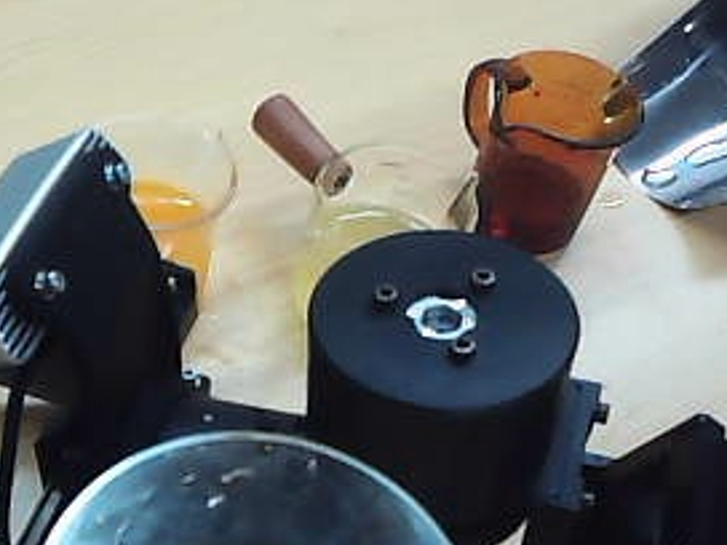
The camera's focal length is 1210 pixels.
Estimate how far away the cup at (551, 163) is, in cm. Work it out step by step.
True size ~ 8.0 cm
Edges: (551, 52), (551, 252)
Size in pixels = 252 - 52 = 200 px
Depth = focal length * true size / size in pixels = 1210 * 8.0 / 200 = 48.4 cm
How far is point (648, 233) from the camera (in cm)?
52.5
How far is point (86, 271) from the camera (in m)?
0.288
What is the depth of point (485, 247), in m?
0.281
